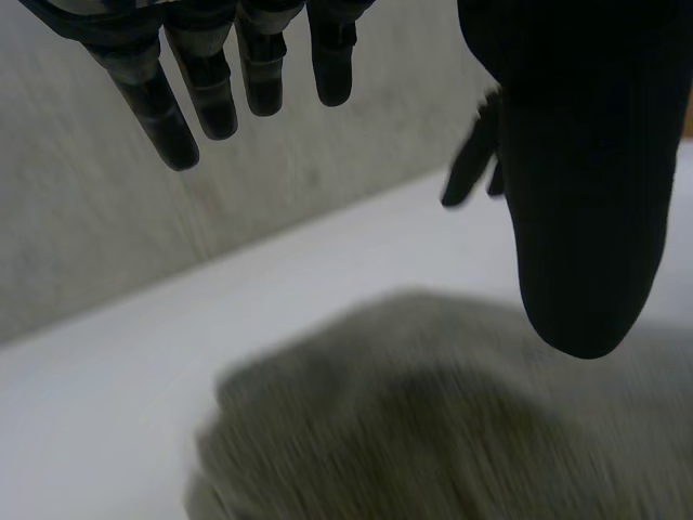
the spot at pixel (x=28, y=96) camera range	51.2 cm
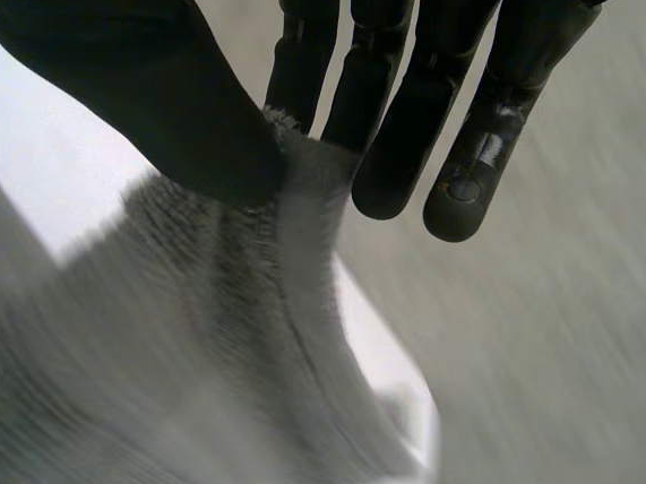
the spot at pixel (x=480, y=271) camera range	62.6 cm
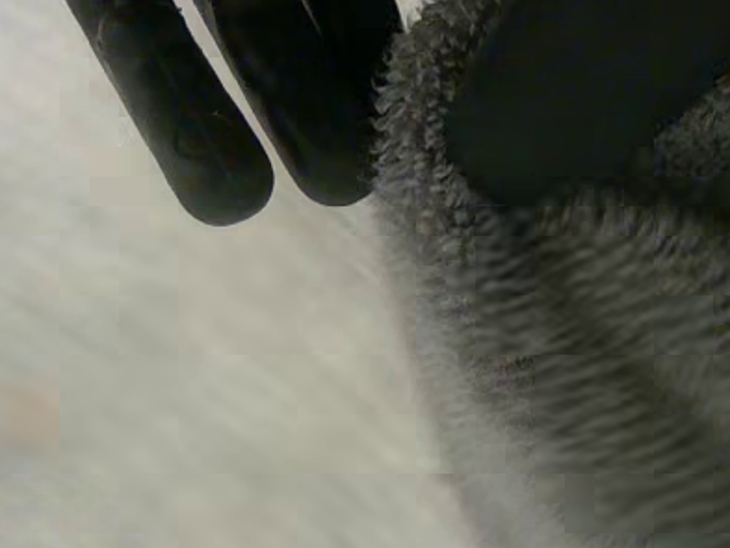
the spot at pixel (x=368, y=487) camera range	51.2 cm
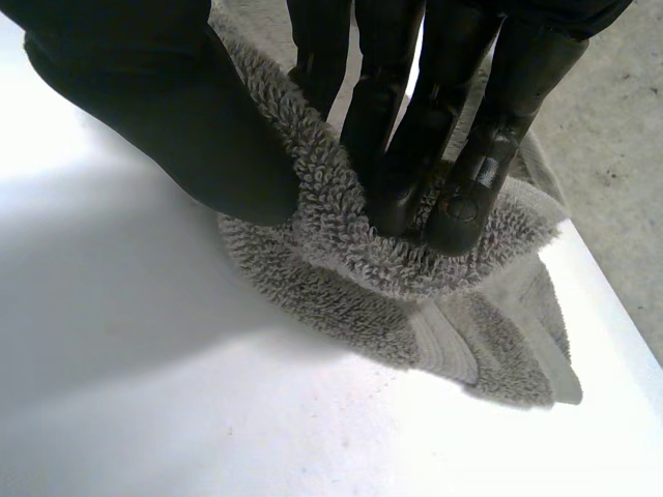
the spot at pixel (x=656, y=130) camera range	54.3 cm
